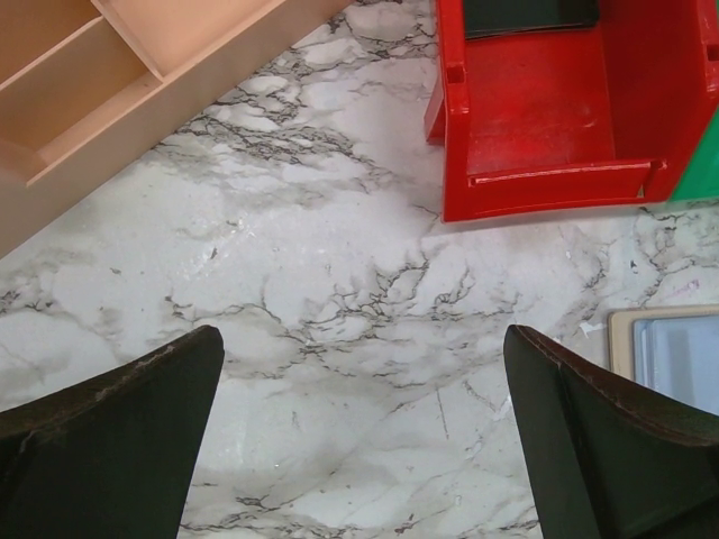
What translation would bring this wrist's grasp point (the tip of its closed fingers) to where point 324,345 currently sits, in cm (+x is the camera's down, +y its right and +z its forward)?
(2.2, -2.2, 12.7)

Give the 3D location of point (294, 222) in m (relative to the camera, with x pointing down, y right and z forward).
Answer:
(-0.026, -0.036, 0.279)

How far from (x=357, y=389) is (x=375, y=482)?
0.054 metres

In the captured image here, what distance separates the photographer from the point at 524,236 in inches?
10.83

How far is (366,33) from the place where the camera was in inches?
11.07

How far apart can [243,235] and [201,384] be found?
0.514 feet

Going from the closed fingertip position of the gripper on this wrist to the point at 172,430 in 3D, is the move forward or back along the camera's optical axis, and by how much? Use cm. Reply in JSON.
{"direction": "back", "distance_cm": 3.5}

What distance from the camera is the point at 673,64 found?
0.217m

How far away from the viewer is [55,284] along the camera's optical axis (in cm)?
28.1

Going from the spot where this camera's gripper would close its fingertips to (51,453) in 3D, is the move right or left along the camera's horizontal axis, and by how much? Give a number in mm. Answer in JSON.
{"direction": "left", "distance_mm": 48}

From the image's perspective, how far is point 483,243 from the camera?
276mm

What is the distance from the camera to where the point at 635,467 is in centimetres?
7.2

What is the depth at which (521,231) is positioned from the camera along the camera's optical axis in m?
0.275

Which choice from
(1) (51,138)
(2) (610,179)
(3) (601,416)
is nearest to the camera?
(3) (601,416)

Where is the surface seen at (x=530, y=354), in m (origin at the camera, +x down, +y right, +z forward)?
(0.022, 0.044, 0.123)

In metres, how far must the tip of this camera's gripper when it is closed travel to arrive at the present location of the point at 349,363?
0.131

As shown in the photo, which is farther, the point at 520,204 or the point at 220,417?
the point at 220,417

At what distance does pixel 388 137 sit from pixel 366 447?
0.580 ft

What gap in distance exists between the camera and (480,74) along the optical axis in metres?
0.278

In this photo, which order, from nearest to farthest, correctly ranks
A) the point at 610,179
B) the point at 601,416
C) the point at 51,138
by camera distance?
the point at 601,416
the point at 610,179
the point at 51,138

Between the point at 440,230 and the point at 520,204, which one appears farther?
the point at 440,230

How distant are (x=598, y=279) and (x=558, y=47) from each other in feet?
0.450

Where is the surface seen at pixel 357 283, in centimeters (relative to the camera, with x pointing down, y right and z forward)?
(0.8, 0.0, 27.7)

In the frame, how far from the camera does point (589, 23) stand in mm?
276

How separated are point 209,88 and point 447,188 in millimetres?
140

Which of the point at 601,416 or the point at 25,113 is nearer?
the point at 601,416

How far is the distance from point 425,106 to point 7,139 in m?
0.214
